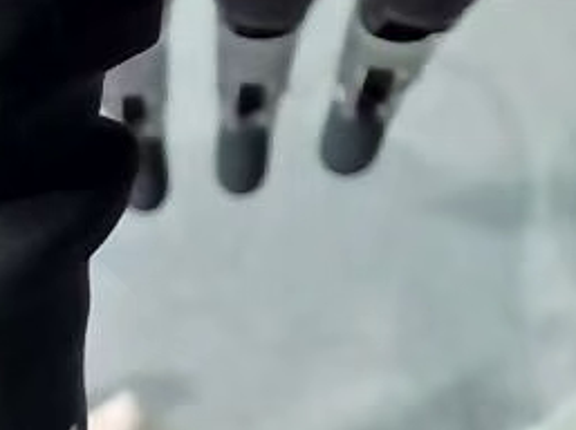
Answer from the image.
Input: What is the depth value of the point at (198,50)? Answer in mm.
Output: 257 mm
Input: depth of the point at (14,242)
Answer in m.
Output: 0.055 m
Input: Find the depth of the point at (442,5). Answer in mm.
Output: 124 mm
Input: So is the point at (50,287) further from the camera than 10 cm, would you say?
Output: no
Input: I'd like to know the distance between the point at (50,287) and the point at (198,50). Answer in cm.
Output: 20.9 cm
